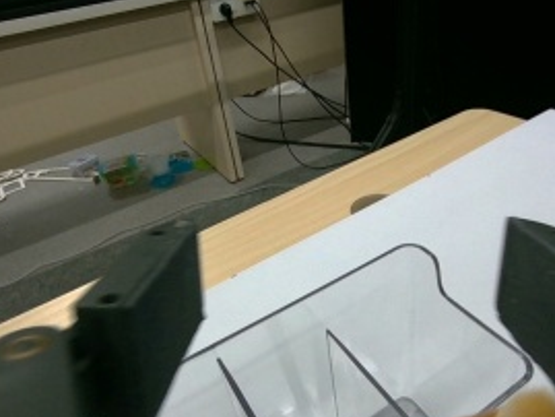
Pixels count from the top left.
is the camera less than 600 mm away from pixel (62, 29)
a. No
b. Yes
a. No
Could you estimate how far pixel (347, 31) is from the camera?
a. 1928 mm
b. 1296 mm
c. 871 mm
b. 1296 mm
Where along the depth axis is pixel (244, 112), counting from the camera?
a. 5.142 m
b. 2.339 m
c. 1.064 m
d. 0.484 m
b. 2.339 m
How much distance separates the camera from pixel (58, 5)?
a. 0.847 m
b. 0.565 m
a. 0.847 m
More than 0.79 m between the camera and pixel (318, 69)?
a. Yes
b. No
a. Yes
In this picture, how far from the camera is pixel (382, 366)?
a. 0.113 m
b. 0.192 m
b. 0.192 m
